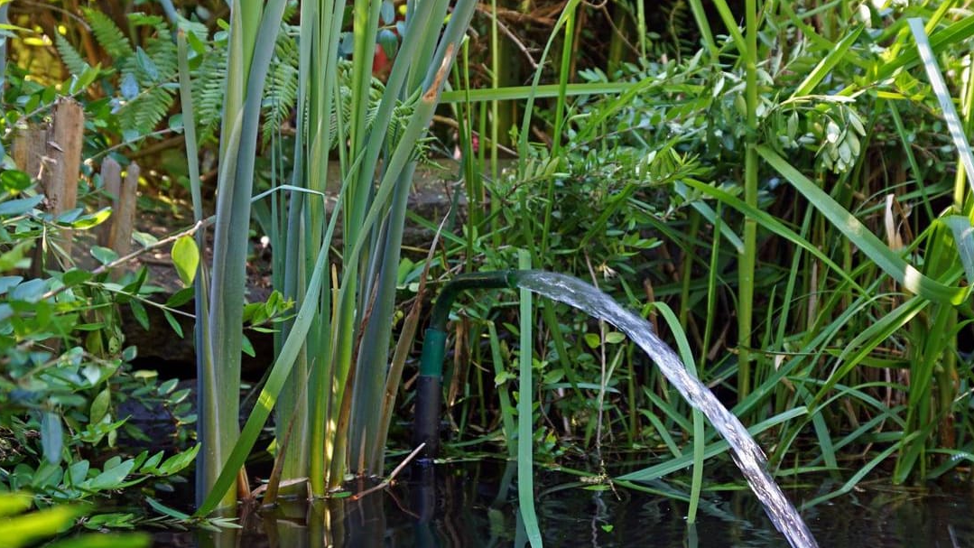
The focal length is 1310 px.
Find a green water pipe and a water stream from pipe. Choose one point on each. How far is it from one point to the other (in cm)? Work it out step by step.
Green water pipe: at (438, 353), depth ≈ 136.4 cm
Water stream from pipe: at (718, 419), depth ≈ 106.9 cm
Offset across the image ≈ 27.3 cm
Depth offset = 136.4 − 106.9 = 29.5 cm
Distance = √(offset across the image² + depth offset²) = √(27.3² + 29.5²) = 40.2 cm
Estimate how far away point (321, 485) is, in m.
1.15
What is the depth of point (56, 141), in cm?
103.7
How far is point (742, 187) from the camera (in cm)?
149.9
